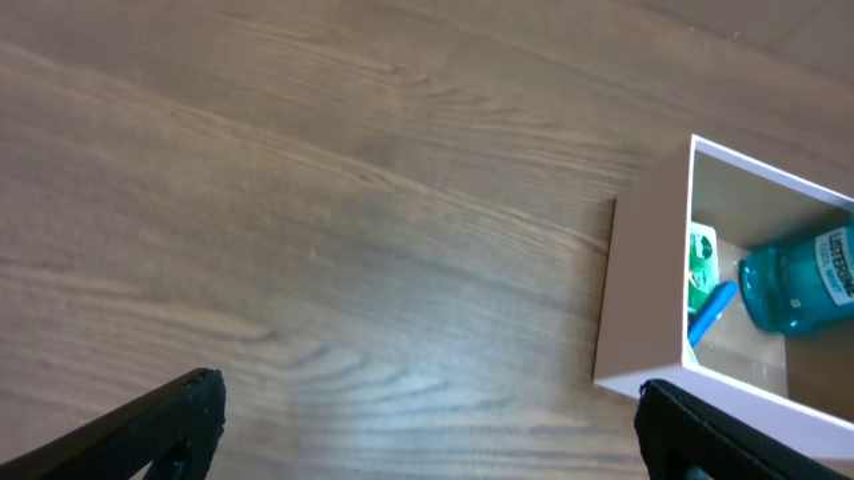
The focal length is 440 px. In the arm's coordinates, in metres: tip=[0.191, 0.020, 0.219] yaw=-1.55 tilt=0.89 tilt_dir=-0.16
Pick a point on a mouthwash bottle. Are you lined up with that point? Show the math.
Mouthwash bottle: pixel (795, 278)
Where the gripper would land if lowered straight down: (355, 420)
Offset right in the picture ≈ 0.366 m
Offset up in the picture ≈ 0.116 m
Picture right, in the arm's axes = (cos(yaw), sin(yaw)) = (cos(-1.55), sin(-1.55)) = (0.021, -1.000)
Picture up, in the arm's axes = (-sin(yaw), cos(yaw)) = (1.000, 0.021)
Move = offset right × picture right + offset up × picture up = 0.366 × (0.021, -1.000) + 0.116 × (1.000, 0.021) = (0.124, -0.364) m
Target = tip + move = (0.191, 0.020) + (0.124, -0.364) = (0.315, -0.344) m
Distance to move = √(0.124² + (-0.364)²) = 0.385 m
Lined up (within 0.02 m)? 0.385 ≥ 0.02, so no
